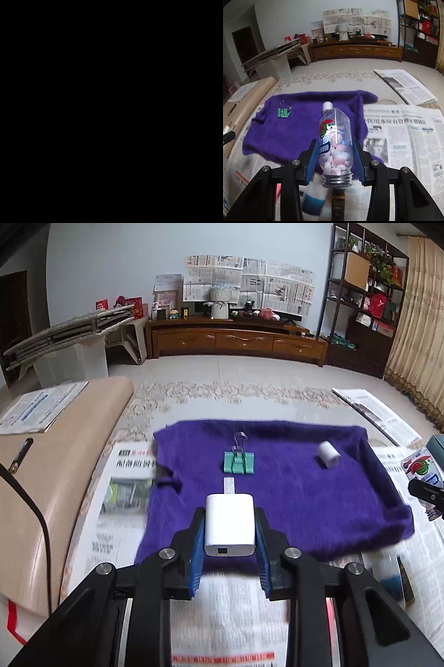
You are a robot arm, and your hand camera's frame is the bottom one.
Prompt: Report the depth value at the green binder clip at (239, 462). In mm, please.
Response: 290mm

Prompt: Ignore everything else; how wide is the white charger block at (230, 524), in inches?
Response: 1.0in

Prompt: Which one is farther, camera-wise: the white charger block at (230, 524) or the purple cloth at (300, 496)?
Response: the purple cloth

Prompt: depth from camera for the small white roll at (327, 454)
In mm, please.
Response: 302mm

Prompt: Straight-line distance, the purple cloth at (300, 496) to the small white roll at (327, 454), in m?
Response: 0.087m

